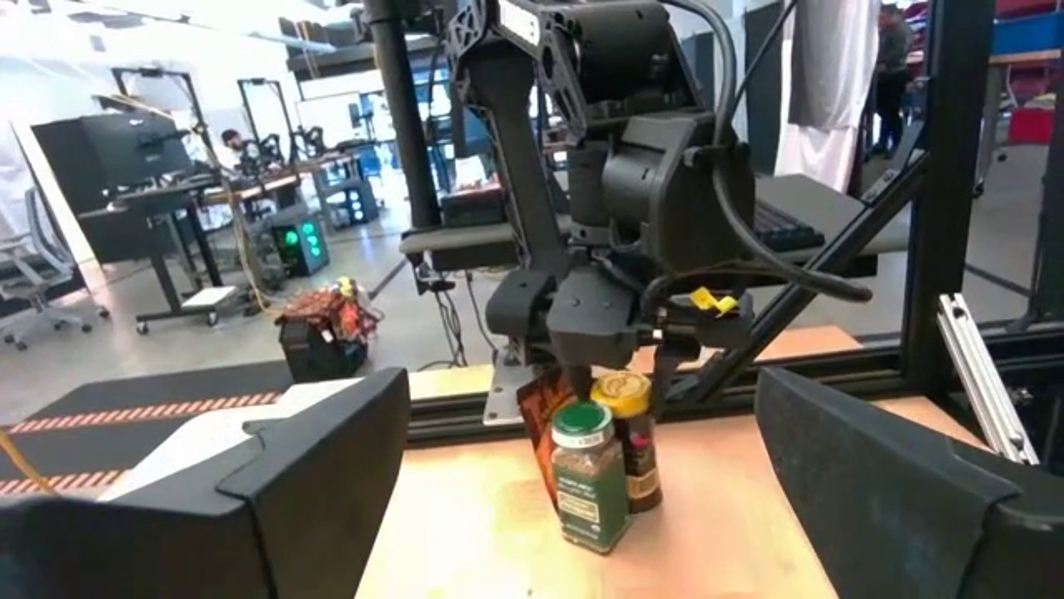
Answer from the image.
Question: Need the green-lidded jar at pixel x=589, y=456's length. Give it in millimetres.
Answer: It's about 113 millimeters long.

